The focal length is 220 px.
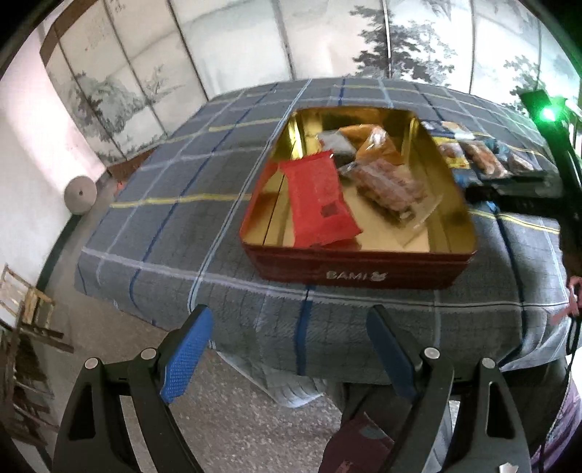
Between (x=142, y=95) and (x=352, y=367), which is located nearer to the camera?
(x=352, y=367)

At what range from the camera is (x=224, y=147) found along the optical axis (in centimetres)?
35.2

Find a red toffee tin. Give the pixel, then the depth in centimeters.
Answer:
(363, 271), 15.0 centimeters

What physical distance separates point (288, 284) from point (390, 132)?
0.263m

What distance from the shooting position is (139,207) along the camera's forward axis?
12.27 inches

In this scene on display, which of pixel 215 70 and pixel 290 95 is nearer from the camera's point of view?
pixel 290 95

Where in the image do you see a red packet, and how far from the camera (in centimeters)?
[316,203], 20.6 centimeters

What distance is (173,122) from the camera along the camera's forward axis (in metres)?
1.206

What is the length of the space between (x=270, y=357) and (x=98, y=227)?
408 millimetres

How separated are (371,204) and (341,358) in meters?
0.150

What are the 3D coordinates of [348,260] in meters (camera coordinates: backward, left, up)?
(-0.143, -0.038, -0.009)

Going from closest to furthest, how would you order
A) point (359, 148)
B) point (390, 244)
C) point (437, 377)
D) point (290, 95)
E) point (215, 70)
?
1. point (437, 377)
2. point (390, 244)
3. point (359, 148)
4. point (290, 95)
5. point (215, 70)

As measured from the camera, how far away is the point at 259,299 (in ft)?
0.594

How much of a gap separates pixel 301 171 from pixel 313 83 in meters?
0.472

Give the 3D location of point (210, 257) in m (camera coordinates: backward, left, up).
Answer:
(-0.217, 0.081, -0.010)

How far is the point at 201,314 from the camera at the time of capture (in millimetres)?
97

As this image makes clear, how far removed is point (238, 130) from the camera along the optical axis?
385mm

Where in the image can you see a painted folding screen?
(327, 36)

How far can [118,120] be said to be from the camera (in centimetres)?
111.3

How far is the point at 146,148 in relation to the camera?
4.542 feet
